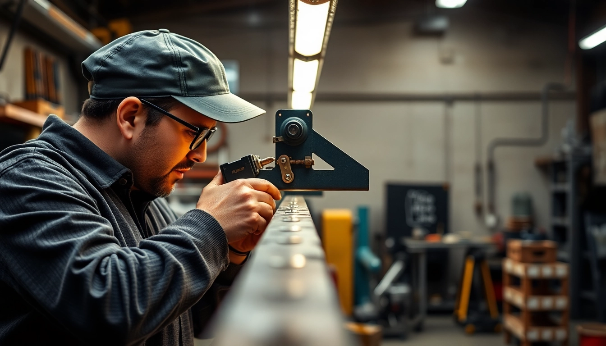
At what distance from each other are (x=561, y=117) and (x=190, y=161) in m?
6.10

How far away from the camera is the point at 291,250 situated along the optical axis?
0.54 m

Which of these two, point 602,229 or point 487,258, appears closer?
point 602,229

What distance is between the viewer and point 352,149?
5898mm

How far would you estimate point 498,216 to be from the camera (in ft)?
19.3

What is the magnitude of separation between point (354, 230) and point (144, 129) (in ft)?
14.9

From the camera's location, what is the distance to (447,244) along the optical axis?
482 centimetres

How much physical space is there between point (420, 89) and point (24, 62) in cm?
443

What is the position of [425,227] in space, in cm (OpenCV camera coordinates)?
(146, 65, 545)

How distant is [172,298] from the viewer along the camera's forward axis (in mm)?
725

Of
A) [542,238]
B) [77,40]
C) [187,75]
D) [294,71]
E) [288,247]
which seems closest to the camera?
[288,247]

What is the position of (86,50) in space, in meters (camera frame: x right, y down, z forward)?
(-2.30, -1.31, 4.87)

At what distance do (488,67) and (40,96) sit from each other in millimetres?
5133

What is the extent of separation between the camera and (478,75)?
597 cm

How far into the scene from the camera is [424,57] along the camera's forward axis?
600 cm

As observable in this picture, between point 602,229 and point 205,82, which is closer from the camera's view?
point 205,82

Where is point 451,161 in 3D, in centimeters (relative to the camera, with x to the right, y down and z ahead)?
(192, -15, 593)

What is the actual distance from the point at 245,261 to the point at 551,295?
3642 millimetres

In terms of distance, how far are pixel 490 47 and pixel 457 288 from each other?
10.3ft

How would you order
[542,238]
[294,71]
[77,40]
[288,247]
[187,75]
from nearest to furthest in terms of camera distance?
[288,247], [187,75], [294,71], [77,40], [542,238]

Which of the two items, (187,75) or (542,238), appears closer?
(187,75)

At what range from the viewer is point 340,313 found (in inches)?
15.3

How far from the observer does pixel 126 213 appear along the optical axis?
97 centimetres
